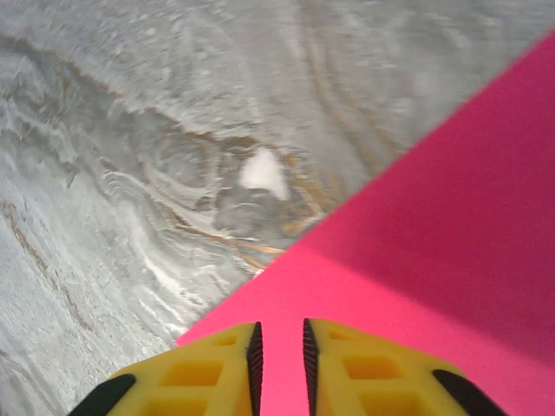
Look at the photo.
Hey, is the hand aimed at the pink paper near (434, 262) to within about 1.1 in? (yes/no)

no

how far till the fingertips are even with the pink paper near (434, 262)
I need it in inches. Leave out the unit.

0.7

